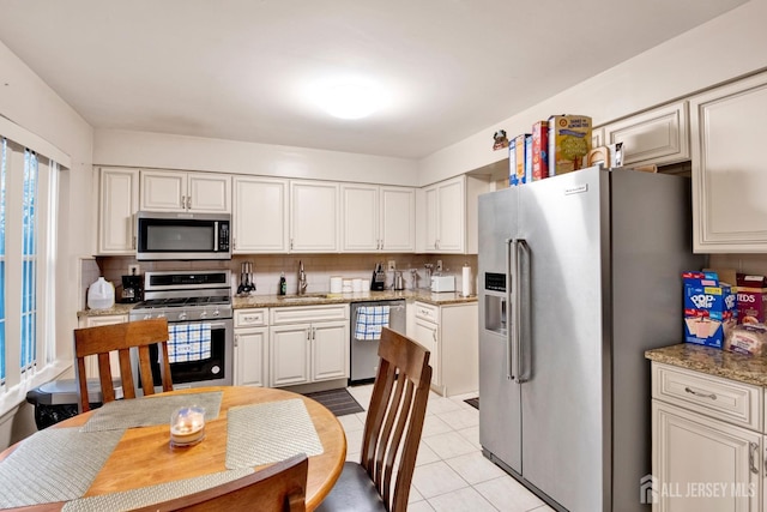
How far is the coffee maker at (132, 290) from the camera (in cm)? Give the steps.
Edges: (132, 275), (132, 303)
Real size ≈ 25.3 cm
Apparent size = 303 - 275 = 28 px
Focal length ≈ 380 px
Depth = focal length × real size / apparent size = 380 × 25.3 / 28 = 343.4 cm
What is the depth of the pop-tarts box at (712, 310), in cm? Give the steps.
Edges: (708, 271), (708, 346)
Real size ≈ 36.3 cm
Apparent size = 346 - 271 = 75 px
Depth = focal length × real size / apparent size = 380 × 36.3 / 75 = 183.9 cm
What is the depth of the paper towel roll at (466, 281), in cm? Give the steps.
Edges: (466, 265), (466, 297)
Real size ≈ 31.2 cm
Apparent size = 297 - 265 = 32 px
Depth = focal length × real size / apparent size = 380 × 31.2 / 32 = 370.5 cm
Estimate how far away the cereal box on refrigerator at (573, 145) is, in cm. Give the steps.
Edges: (570, 114), (570, 171)
Real size ≈ 31.6 cm
Apparent size = 171 - 114 = 57 px
Depth = focal length × real size / apparent size = 380 × 31.6 / 57 = 210.7 cm
